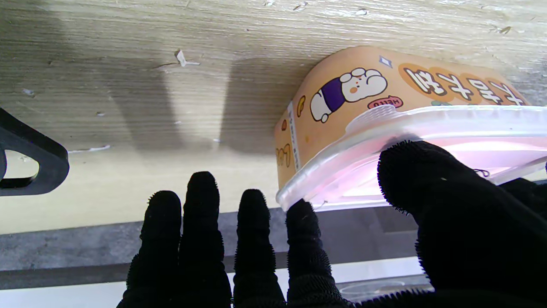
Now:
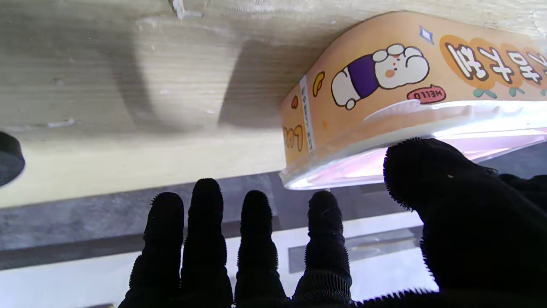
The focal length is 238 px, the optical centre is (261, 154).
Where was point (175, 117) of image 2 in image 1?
[187, 145]
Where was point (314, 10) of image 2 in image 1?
[283, 56]
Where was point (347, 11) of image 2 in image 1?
[310, 56]
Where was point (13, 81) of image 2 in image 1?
[69, 113]
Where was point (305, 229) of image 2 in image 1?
hidden
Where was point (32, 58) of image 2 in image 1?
[84, 96]
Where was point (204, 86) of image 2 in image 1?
[208, 117]
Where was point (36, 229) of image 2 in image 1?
[69, 251]
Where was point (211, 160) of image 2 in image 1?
[225, 190]
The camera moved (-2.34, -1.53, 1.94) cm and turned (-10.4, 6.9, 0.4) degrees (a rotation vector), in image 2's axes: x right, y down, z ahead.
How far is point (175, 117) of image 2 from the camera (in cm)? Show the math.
Same point in image 1: (187, 145)
Lens distortion: small
Without the rotation = (187, 145) rotated by (10.4, -6.9, -0.4) degrees = (152, 100)
Shift in x = 152 - 175 = -23 px
Pixels from centre = 152 - 261 = -109 px
Depth = (focal length * move right - pixels from centre * move ahead) / shift = (238 * (-2.34) - (-109) * 1.94) / (-23) = (-556.92 - (-211.46)) / (-23) = -345.46 / (-23) = 15.0 cm
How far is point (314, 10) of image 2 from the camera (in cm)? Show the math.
Same point in image 1: (283, 56)
Lens distortion: small
Without the rotation = (283, 56) rotated by (10.4, -6.9, -0.4) degrees = (254, 1)
Shift in x = 254 - 314 = -60 px
Pixels from centre = 254 - 261 = -7 px
Depth = (focal length * move right - pixels from centre * move ahead) / shift = (238 * (-2.34) - (-7) * 1.94) / (-60) = (-556.92 - (-13.58)) / (-60) = -543.34 / (-60) = 9.1 cm
